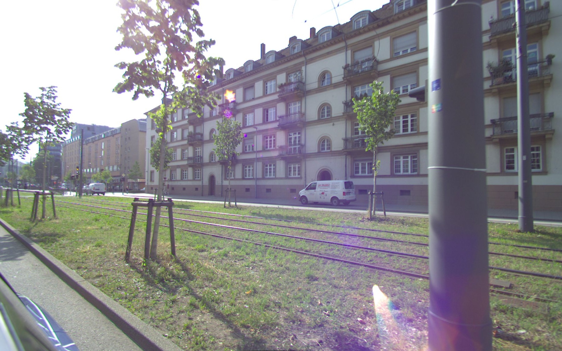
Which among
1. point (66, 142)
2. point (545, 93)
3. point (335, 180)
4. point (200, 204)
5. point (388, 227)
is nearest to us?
point (388, 227)

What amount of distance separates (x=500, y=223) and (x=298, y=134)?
20.4m

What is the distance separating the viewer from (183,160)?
47136 millimetres

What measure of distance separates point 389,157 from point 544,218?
10795 millimetres

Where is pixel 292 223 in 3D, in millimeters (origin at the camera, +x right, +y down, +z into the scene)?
(754, 2279, 13995)

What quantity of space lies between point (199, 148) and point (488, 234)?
3798 cm

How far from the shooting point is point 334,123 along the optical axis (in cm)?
2760

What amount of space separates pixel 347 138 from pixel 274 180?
9707 mm

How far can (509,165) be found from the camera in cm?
1887

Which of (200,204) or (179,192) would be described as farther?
(179,192)

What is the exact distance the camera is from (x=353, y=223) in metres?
12.3

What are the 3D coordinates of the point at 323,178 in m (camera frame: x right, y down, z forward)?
(4.63, 0.38, 29.03)

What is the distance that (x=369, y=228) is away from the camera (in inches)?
460

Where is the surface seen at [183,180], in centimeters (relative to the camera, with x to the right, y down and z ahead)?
(-1496, 100, 4698)

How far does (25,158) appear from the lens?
63.4 ft

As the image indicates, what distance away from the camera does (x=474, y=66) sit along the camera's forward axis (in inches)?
73.4

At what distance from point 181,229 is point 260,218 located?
5.13 m

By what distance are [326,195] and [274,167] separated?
11.0 metres

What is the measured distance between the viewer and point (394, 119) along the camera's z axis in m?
12.6

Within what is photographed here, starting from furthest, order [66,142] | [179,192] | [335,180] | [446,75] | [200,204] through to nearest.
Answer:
[179,192] > [200,204] > [335,180] > [66,142] > [446,75]

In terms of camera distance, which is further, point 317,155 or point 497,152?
point 317,155

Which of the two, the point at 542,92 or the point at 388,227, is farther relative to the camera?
the point at 542,92

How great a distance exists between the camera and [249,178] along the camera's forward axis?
3578 centimetres
